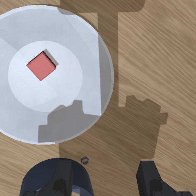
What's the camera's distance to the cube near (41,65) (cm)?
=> That's 19.4 cm.
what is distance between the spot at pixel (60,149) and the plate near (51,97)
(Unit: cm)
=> roughly 7.2 cm
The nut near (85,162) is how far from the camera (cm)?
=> It's about 26.6 cm away.
